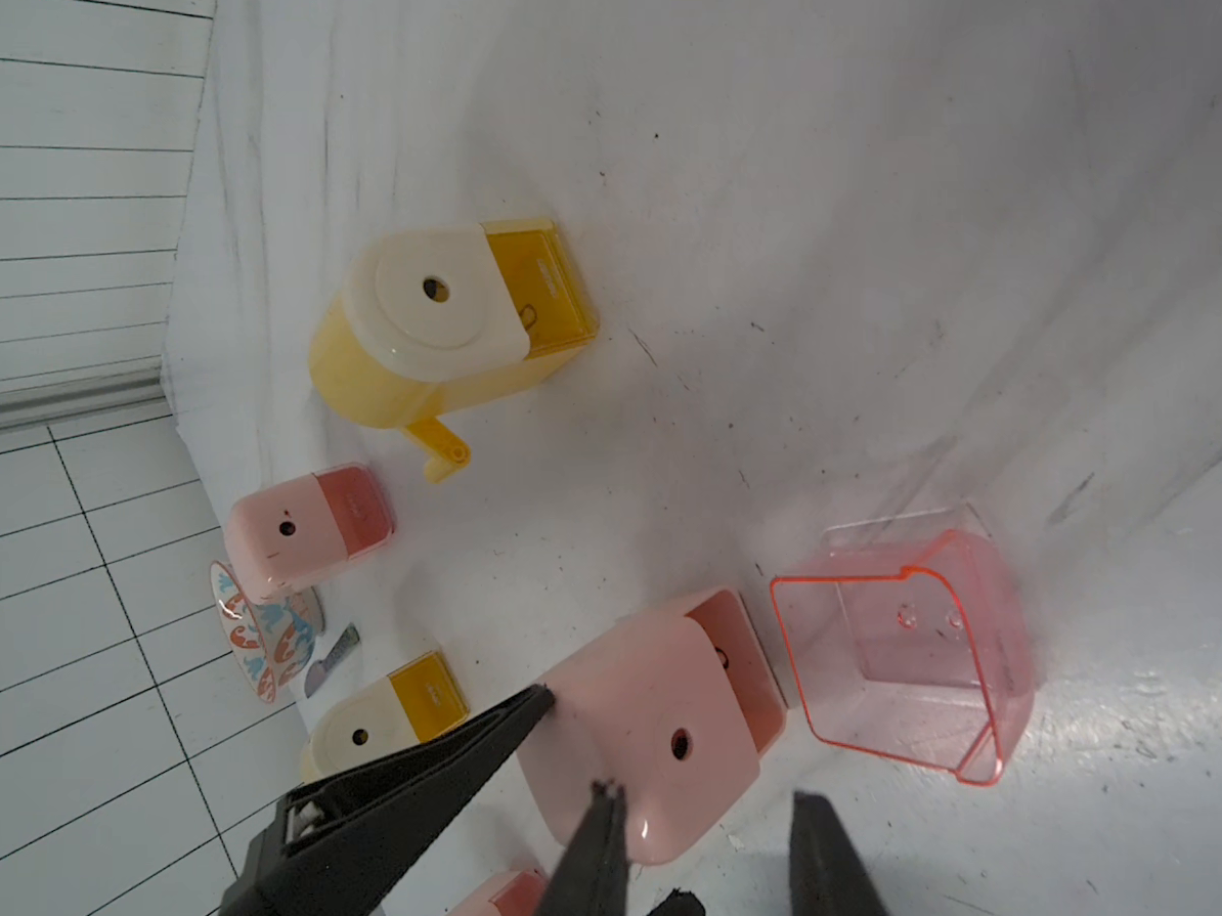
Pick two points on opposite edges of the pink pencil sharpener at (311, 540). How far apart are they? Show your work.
Physical size ≈ 5.8 cm
Edge pixels: (288, 481), (326, 576)
Size in the image = √((326 - 288)² + (576 - 481)²) = 102 px
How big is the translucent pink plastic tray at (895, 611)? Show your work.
Physical size ≈ 7.8 cm
Edge pixels: (873, 522), (944, 770)
Size in the image = √((944 - 873)² + (770 - 522)²) = 258 px
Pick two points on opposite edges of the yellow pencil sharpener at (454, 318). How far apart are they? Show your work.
Physical size ≈ 10.0 cm
Edge pixels: (351, 421), (552, 221)
Size in the image = √((552 - 351)² + (421 - 221)²) = 284 px
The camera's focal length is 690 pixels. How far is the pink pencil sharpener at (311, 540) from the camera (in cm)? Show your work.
Distance = focal length × physical size / size in the image = 690 × 5.8 / 102 = 39.2 cm
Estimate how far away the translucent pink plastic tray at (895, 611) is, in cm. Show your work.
Distance = focal length × physical size / size in the image = 690 × 7.8 / 258 = 20.9 cm
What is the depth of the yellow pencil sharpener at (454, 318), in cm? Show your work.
Distance = focal length × physical size / size in the image = 690 × 10.0 / 284 = 24.3 cm
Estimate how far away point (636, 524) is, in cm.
28.5
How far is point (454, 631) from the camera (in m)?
0.425
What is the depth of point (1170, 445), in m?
0.155
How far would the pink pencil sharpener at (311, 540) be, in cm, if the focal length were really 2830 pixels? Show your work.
Distance = focal length × physical size / size in the image = 2830 × 5.8 / 102 = 160.9 cm
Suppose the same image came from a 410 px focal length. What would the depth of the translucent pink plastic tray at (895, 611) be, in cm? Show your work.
Distance = focal length × physical size / size in the image = 410 × 7.8 / 258 = 12.4 cm
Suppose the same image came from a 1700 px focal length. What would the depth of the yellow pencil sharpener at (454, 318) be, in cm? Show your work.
Distance = focal length × physical size / size in the image = 1700 × 10.0 / 284 = 59.9 cm
